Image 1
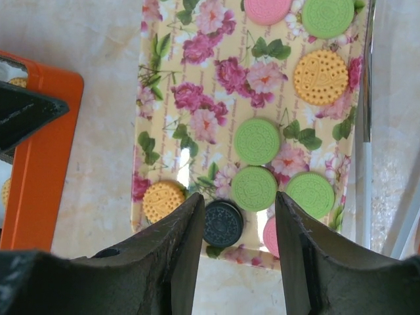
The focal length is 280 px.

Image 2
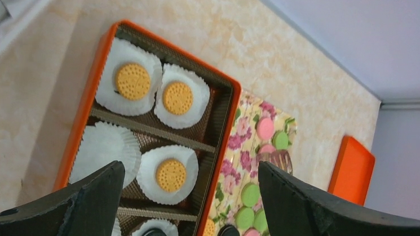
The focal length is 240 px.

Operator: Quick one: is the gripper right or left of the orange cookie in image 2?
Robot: right
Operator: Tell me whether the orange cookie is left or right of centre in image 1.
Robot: right
